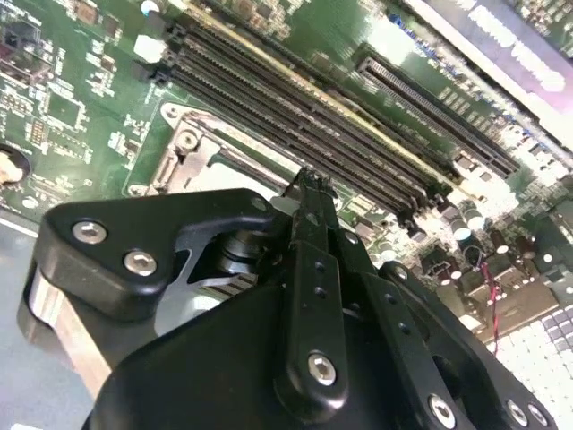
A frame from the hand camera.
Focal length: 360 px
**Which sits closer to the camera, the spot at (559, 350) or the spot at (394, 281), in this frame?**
The spot at (394, 281).

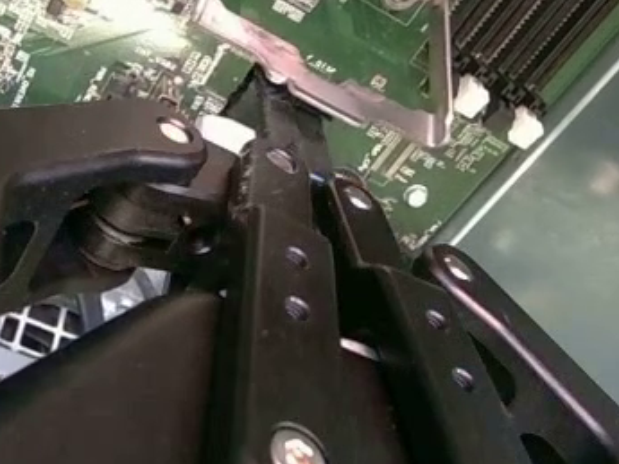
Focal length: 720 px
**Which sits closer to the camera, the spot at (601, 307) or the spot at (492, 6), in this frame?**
The spot at (492, 6).

